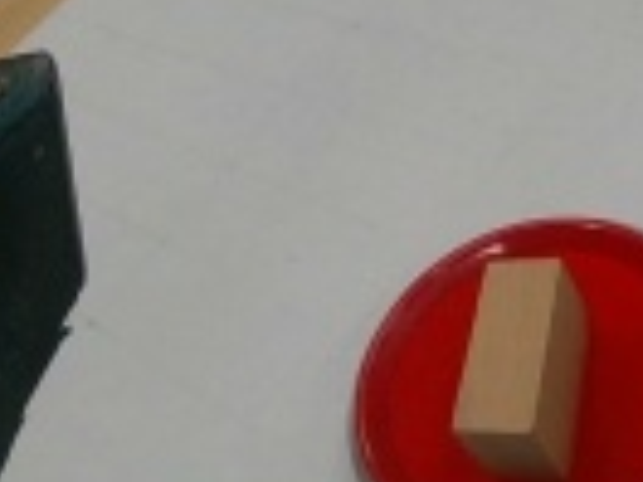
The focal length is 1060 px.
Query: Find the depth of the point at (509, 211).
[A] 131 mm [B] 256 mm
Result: B
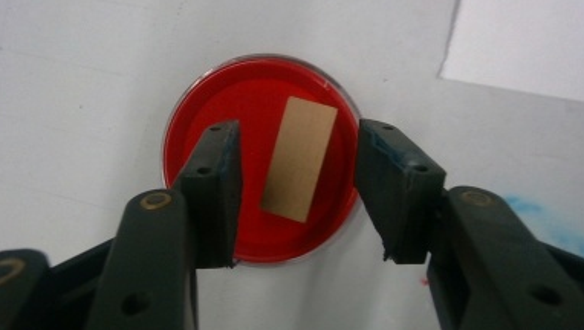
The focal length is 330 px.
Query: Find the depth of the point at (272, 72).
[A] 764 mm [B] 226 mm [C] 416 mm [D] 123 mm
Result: D
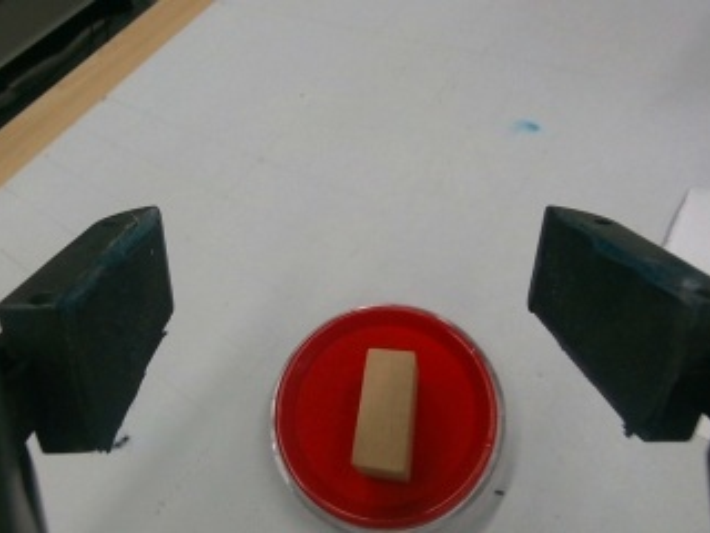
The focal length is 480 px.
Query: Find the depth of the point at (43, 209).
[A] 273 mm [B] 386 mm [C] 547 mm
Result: A
